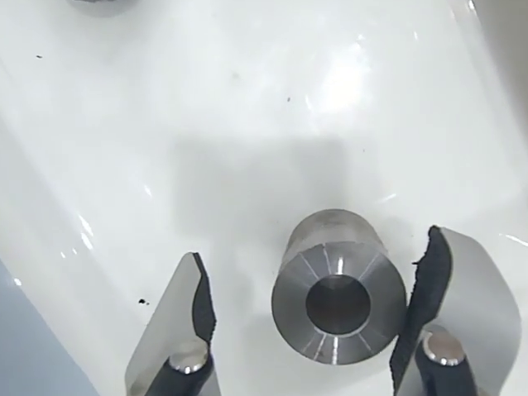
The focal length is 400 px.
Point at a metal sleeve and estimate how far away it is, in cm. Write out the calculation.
Location: (338, 300)
Opposite edges: (275, 323), (388, 258)
Size in pixels = √((388 − 275)² + (323 − 258)²) = 130 px
True size ≈ 3.5 cm
Depth = focal length × true size ÷ size in pixels = 400 × 3.5 ÷ 130 = 10.8 cm
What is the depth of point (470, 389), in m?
0.077
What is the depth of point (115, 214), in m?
0.158
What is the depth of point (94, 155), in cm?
15.2
